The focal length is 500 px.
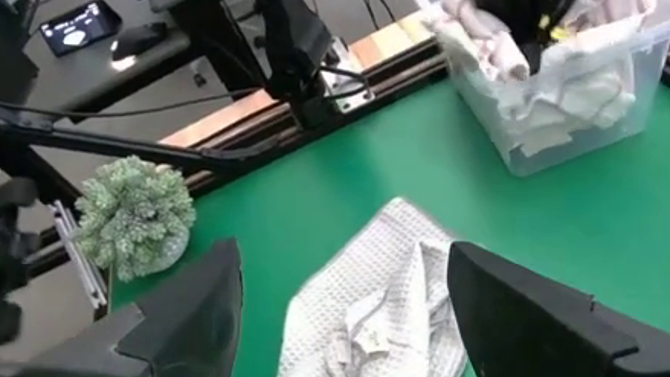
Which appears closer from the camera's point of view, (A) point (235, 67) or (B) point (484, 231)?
(B) point (484, 231)

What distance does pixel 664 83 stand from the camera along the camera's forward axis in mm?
572

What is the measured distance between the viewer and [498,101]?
46.7 centimetres

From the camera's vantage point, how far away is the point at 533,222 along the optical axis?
522 mm

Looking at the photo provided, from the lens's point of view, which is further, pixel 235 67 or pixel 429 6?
pixel 235 67

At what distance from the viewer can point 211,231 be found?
673 millimetres

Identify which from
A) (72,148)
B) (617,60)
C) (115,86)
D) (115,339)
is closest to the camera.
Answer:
(115,339)

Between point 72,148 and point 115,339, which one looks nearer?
point 115,339

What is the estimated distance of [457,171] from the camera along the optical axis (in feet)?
1.958

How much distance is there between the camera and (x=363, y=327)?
17.06 inches

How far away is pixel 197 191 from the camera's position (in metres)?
0.716

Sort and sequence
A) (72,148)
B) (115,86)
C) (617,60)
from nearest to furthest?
(617,60) → (72,148) → (115,86)

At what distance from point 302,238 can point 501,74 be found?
0.300m

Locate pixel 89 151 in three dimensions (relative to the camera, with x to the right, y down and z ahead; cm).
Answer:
(-31.7, -4.7, 61.3)

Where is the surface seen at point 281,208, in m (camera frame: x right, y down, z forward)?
(-0.072, 0.026, 0.656)

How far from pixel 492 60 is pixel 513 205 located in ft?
0.552

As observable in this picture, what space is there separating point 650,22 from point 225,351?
50.4 centimetres

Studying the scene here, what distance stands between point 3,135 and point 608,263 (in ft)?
2.196

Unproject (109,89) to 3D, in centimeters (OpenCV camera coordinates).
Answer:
(-43.7, -19.2, 91.9)

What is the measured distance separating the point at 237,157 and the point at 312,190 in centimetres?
12.5

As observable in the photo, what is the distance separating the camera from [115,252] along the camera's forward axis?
1.844 ft

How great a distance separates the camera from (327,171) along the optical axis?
670 mm

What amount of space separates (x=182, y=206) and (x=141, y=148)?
108mm
